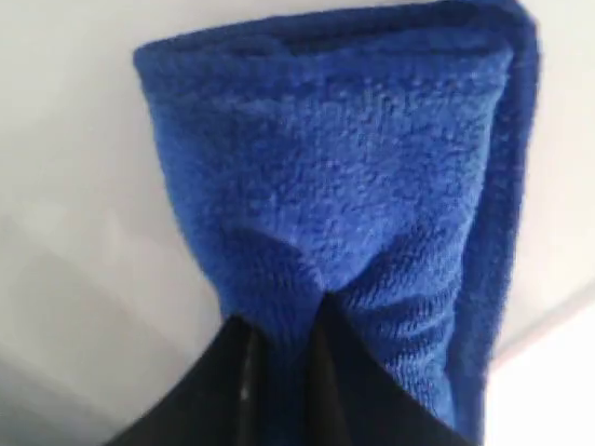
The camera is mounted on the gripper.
pixel (34, 247) camera range:
12.2 cm
nearer item, pixel (405, 411) vs pixel (295, 368):
Pixel (405, 411)
distance from camera to pixel (410, 337):
12.4 cm
point-to-point distance pixel (410, 337)–pixel (303, 161):
5.1 cm
pixel (46, 161) depth value:
11.4 cm
pixel (328, 7) depth from viewpoint:
11.1 cm
pixel (303, 161) depth (from camera):
9.9 cm
